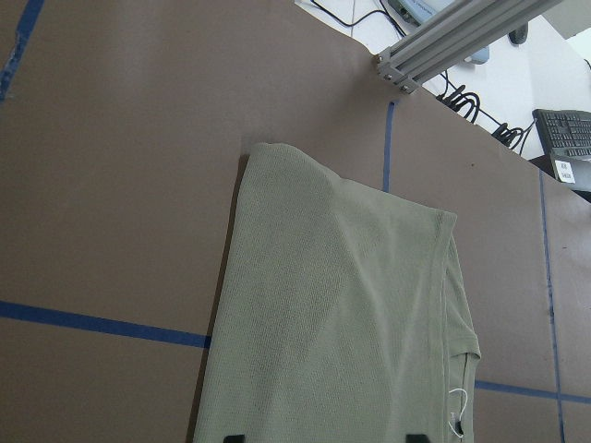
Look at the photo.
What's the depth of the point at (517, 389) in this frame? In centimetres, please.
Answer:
Around 60.3 cm.
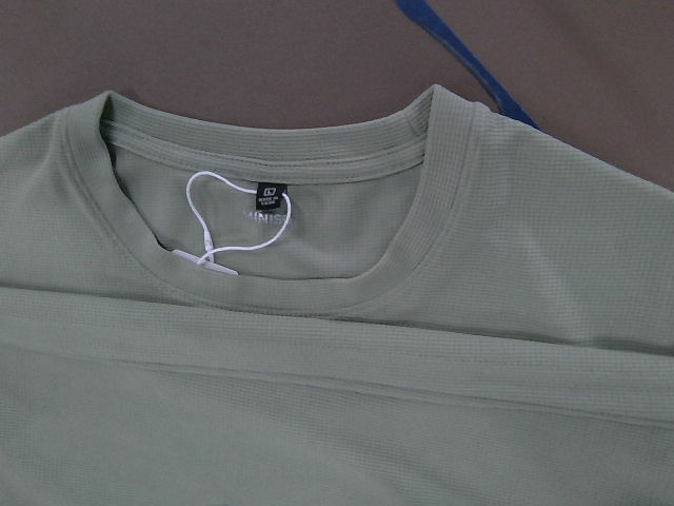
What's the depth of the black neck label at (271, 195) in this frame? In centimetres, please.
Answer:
Around 24.8 cm.
